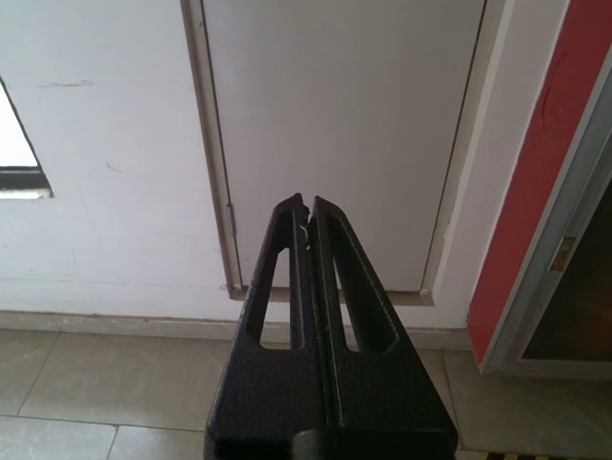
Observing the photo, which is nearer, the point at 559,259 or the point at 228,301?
the point at 559,259

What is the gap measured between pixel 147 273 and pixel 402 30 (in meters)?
0.897

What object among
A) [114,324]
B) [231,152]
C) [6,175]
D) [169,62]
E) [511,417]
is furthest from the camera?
[114,324]

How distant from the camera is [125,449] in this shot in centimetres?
119.7

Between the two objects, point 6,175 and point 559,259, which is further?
point 6,175

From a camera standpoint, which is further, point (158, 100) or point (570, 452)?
point (570, 452)

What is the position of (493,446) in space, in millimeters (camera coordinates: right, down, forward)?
(471, 549, 1215)

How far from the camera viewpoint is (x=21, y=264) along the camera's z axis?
1.293m

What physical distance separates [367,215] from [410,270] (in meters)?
0.227

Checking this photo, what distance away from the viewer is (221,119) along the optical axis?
1.000 meters

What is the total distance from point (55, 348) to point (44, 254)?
0.356 meters

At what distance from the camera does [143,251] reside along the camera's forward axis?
4.036 feet

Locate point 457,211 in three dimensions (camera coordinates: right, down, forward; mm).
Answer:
(346, -43, 1107)

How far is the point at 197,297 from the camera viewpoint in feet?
4.417

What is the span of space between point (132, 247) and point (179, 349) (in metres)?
0.388

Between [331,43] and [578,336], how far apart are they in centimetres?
83.0

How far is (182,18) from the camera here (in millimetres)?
834

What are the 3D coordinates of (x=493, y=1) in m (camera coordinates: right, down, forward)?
(0.324, -0.399, 0.839)

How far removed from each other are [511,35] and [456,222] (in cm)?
42.6

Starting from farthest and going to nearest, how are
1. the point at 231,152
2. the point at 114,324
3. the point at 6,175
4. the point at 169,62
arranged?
1. the point at 114,324
2. the point at 6,175
3. the point at 231,152
4. the point at 169,62

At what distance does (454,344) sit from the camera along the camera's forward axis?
138.7 centimetres

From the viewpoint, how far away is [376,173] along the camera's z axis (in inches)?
42.35

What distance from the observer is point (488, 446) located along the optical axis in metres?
1.215
